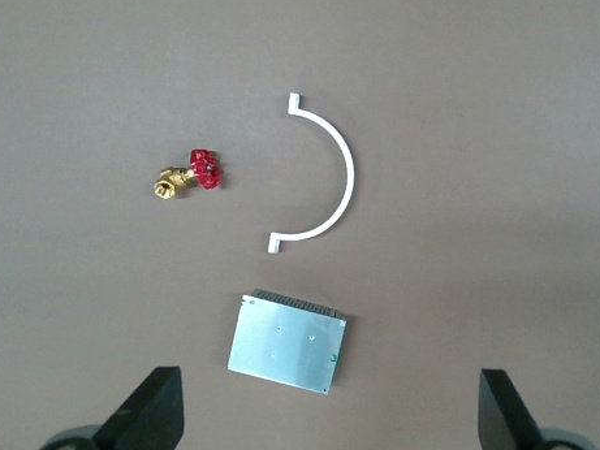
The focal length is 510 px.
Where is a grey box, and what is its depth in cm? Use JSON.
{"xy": [286, 337], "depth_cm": 62.0}
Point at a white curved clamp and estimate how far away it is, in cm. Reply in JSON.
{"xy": [296, 109], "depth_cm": 61.2}
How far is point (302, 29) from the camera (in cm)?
62.0
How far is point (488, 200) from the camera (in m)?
0.631
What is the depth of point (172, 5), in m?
0.623
